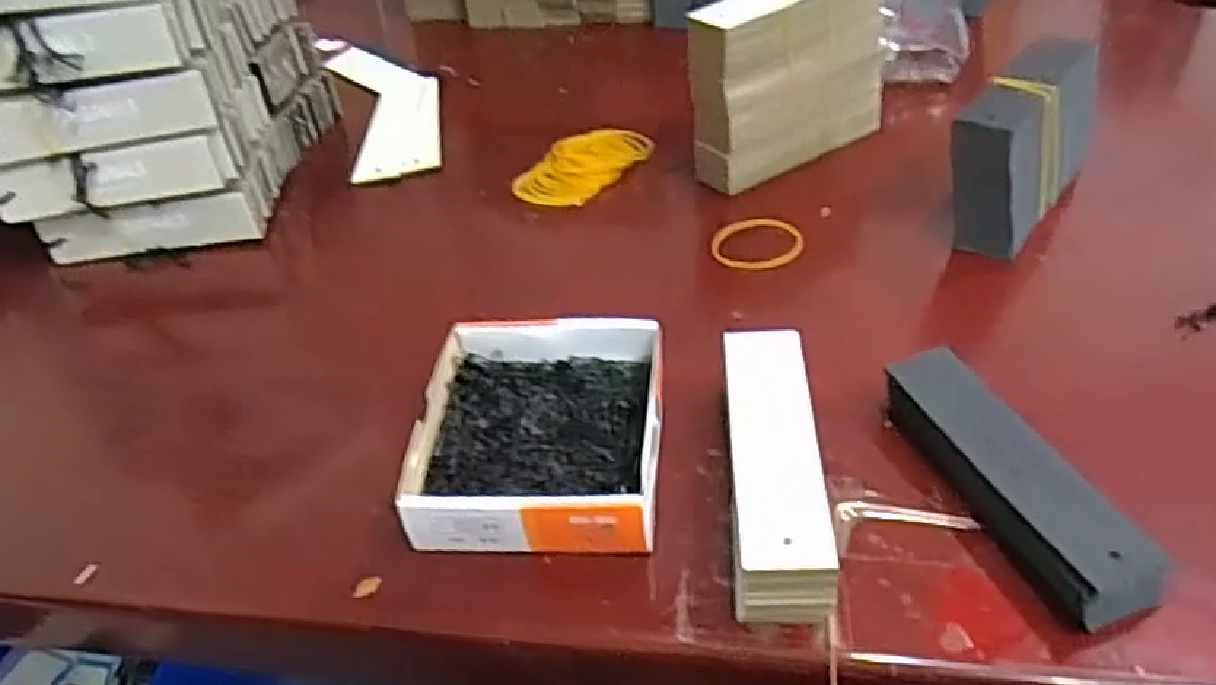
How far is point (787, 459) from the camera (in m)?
0.351
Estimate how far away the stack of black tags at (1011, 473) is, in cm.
35.9
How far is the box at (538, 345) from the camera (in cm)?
39.6
